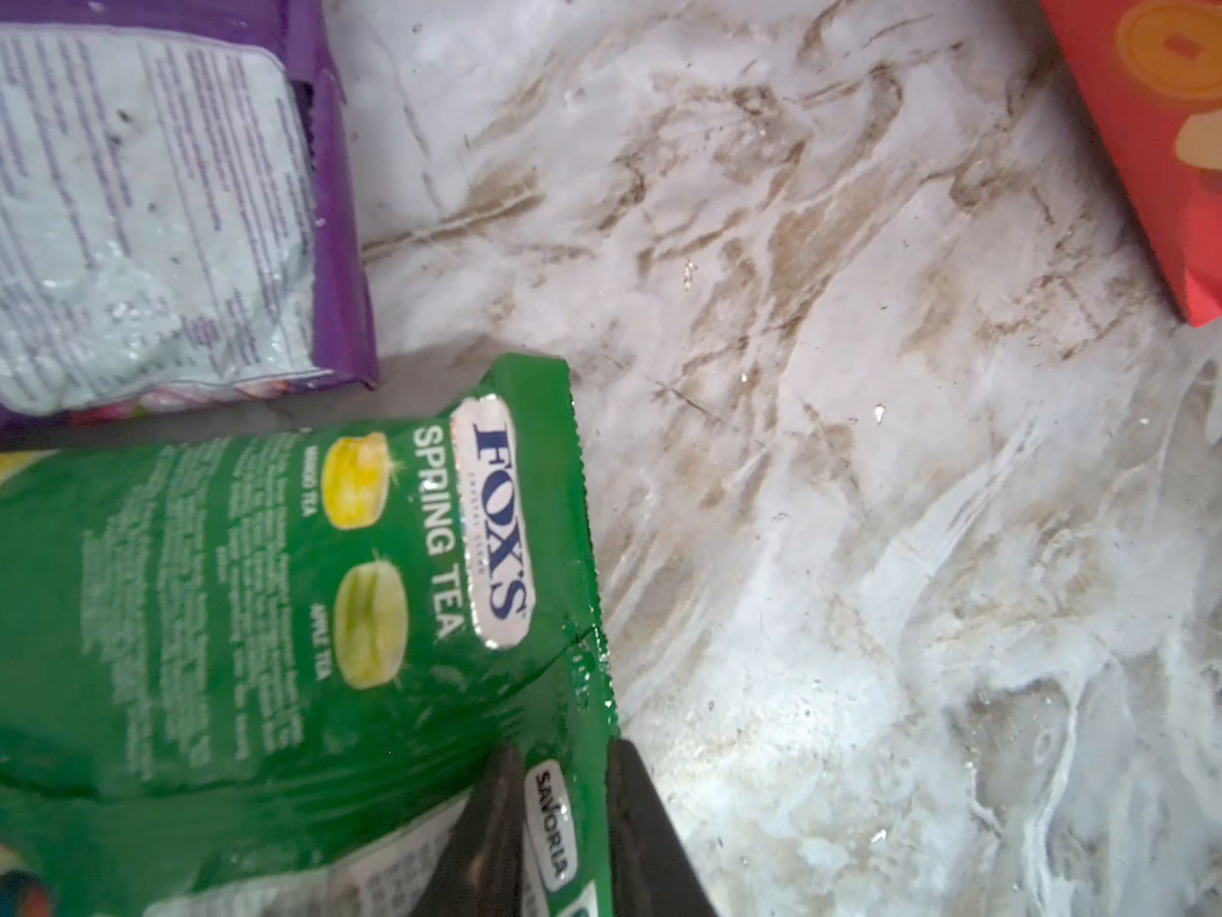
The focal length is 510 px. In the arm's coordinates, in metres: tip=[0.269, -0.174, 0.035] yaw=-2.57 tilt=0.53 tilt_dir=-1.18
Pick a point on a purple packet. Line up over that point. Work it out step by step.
Purple packet: pixel (80, 208)
Spot straight below the gripper: (567, 767)
Offset right in the picture ~ -0.081 m
Offset up in the picture ~ 0.091 m
Picture right, in the arm's axes = (cos(yaw), sin(yaw)) = (cos(-2.57), sin(-2.57)) = (-0.841, -0.541)
Picture up, in the arm's axes = (-sin(yaw), cos(yaw)) = (0.541, -0.841)
Move = offset right * picture right + offset up * picture up = -0.081 * (-0.841, -0.541) + 0.091 * (0.541, -0.841) = (0.117, -0.033) m
Target = tip + move = (0.269, -0.174) + (0.117, -0.033) = (0.386, -0.207) m
Distance to move = sqrt(0.117**2 + (-0.033)**2) = 0.122 m
Lined up before moving (within 0.02 m)? 0.122 >= 0.02, so no
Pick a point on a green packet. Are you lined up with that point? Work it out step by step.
Green packet: pixel (198, 605)
Spot straight below the gripper: (567, 767)
Offset right in the picture ~ -0.060 m
Offset up in the picture ~ 0.031 m
Picture right, in the arm's axes = (cos(yaw), sin(yaw)) = (cos(-2.57), sin(-2.57)) = (-0.841, -0.541)
Picture up, in the arm's axes = (-sin(yaw), cos(yaw)) = (0.541, -0.841)
Move = offset right * picture right + offset up * picture up = -0.060 * (-0.841, -0.541) + 0.031 * (0.541, -0.841) = (0.067, 0.006) m
Target = tip + move = (0.269, -0.174) + (0.067, 0.006) = (0.336, -0.168) m
Distance to move = sqrt(0.067**2 + 0.006**2) = 0.067 m
Lined up (within 0.02 m)? 0.067 >= 0.02, so no
